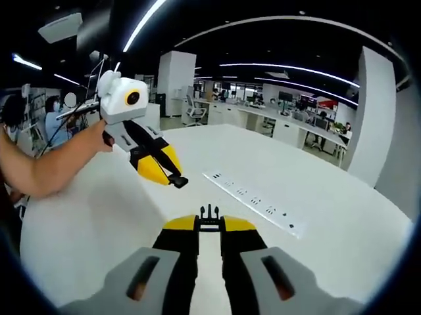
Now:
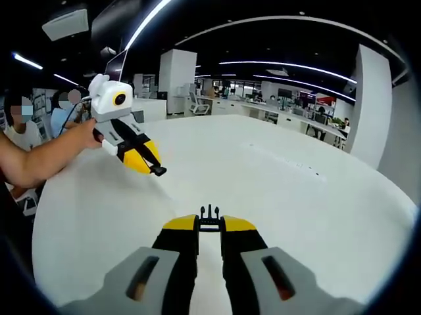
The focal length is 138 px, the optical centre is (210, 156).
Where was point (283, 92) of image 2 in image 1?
[283, 95]
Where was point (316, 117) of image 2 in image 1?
[317, 121]
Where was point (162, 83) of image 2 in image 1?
[160, 84]
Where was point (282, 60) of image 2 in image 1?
[284, 62]
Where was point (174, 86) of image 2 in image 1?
[172, 88]
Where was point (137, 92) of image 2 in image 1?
hidden
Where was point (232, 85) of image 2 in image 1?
[233, 87]
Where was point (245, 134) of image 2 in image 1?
[221, 156]
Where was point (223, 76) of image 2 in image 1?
[224, 78]
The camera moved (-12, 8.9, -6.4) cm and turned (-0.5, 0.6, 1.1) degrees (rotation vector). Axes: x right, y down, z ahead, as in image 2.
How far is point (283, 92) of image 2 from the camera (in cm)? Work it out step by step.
Match in image 1: (283, 95)
Lens distortion: too large to triangulate
Depth by eye ≈ 425.7 cm
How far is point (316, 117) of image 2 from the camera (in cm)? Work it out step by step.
Match in image 1: (317, 121)
Lens distortion: too large to triangulate
Depth by eye ≈ 280.5 cm
